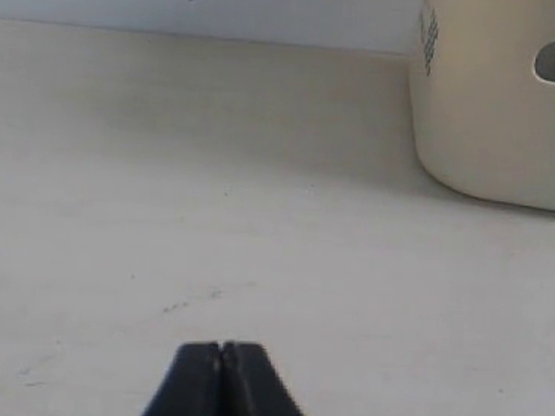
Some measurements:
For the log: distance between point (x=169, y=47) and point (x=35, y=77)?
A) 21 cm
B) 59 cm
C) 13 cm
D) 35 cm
C

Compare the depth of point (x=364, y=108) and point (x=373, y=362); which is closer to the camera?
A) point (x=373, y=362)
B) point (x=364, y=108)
A

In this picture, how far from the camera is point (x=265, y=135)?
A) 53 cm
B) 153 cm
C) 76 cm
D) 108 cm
A

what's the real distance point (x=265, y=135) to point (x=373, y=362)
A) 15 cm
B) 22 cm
B

